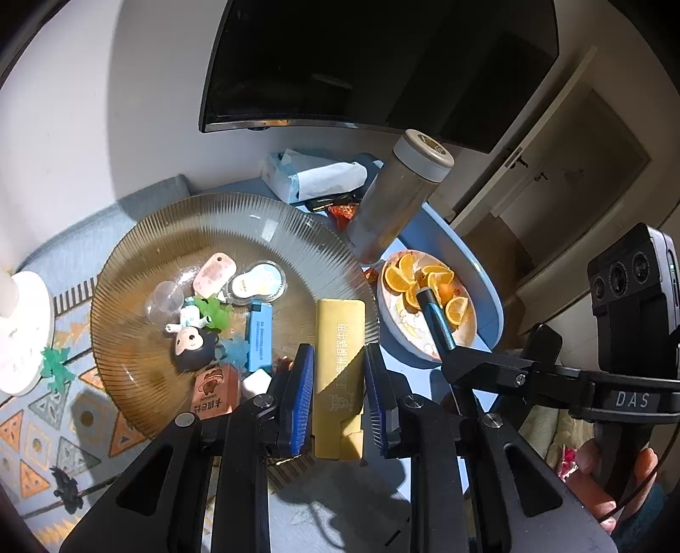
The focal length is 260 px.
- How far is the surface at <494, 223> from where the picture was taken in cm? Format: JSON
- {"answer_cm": 276.3}
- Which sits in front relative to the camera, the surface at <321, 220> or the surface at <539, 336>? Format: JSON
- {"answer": "surface at <539, 336>"}
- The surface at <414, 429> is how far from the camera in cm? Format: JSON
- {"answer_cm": 7.3}
